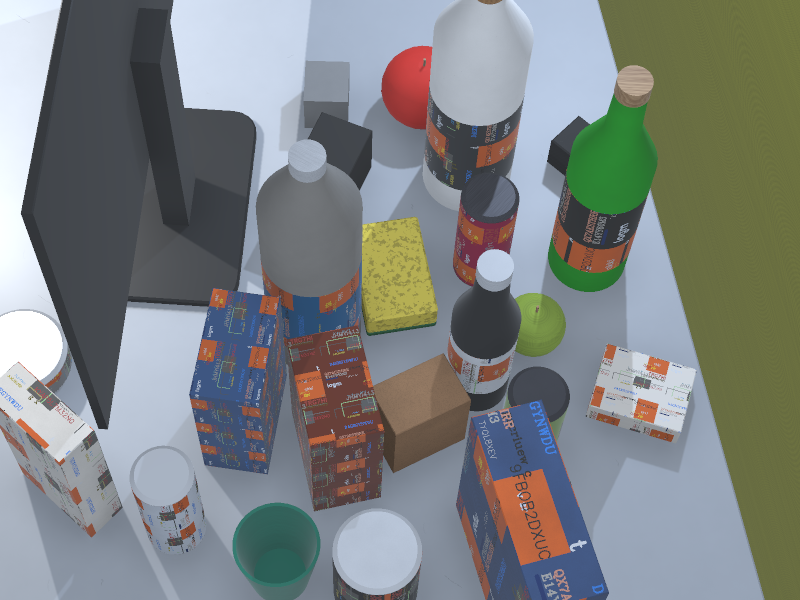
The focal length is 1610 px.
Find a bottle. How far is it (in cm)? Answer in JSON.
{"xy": [485, 331], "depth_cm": 136.3}
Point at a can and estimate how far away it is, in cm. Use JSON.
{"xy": [168, 499], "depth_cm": 131.1}
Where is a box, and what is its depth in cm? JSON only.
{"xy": [336, 417], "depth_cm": 132.2}
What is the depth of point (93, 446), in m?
1.30
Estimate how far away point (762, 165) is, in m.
1.84
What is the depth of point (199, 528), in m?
1.40
